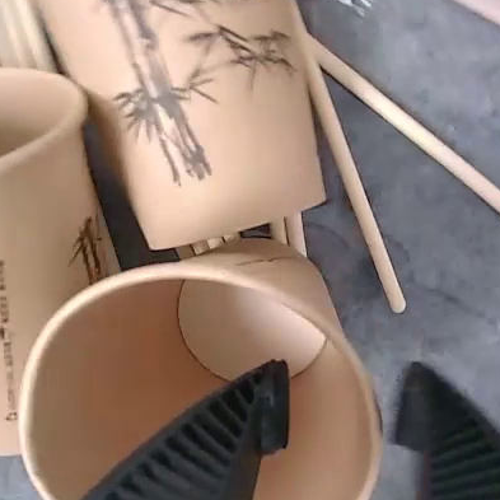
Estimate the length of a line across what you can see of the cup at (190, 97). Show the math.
Actual size ≈ 5.5 cm
Opposite edges: (94, 116), (303, 76)
Size in the image = √((303 − 94)² + (116 − 76)²) = 213 px
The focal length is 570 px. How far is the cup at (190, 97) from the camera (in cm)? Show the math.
Depth = focal length × actual size ÷ size in the image = 570 × 5.5 ÷ 213 = 14.7 cm
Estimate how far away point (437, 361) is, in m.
0.206
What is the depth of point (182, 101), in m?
0.139
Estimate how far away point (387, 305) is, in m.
0.204
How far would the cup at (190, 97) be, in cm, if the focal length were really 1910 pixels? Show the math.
Depth = focal length × actual size ÷ size in the image = 1910 × 5.5 ÷ 213 = 49.3 cm
